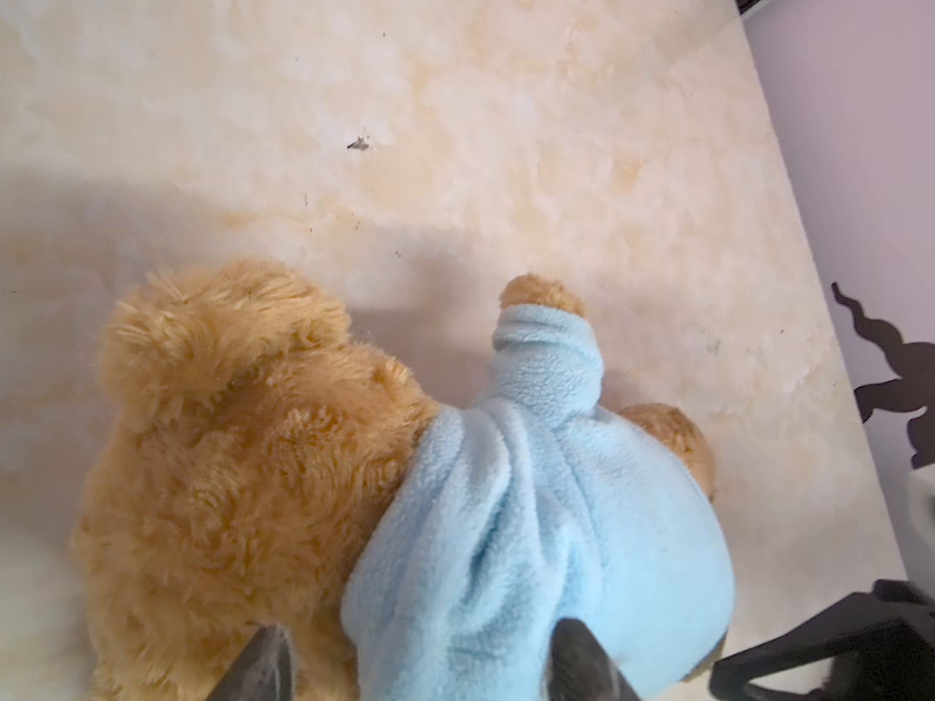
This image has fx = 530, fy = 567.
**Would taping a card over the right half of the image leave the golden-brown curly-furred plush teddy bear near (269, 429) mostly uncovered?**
yes

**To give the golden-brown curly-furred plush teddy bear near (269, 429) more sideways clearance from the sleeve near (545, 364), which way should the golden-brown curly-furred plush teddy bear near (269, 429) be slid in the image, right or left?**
left

